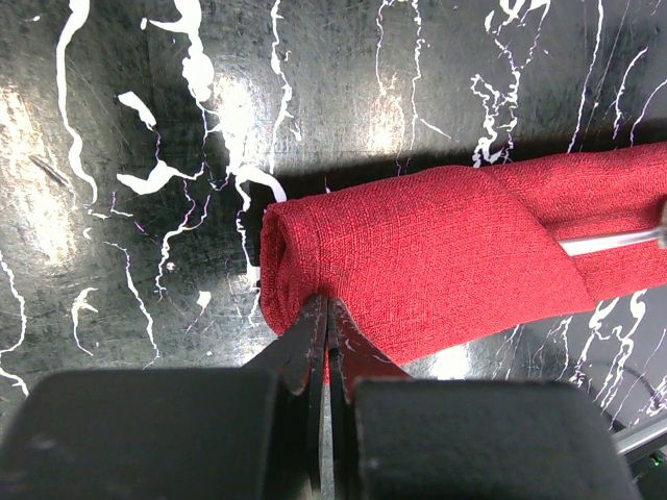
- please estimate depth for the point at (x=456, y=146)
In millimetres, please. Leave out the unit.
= 164
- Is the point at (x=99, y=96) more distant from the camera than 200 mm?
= nope
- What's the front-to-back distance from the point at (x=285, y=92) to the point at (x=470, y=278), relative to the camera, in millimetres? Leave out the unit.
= 32
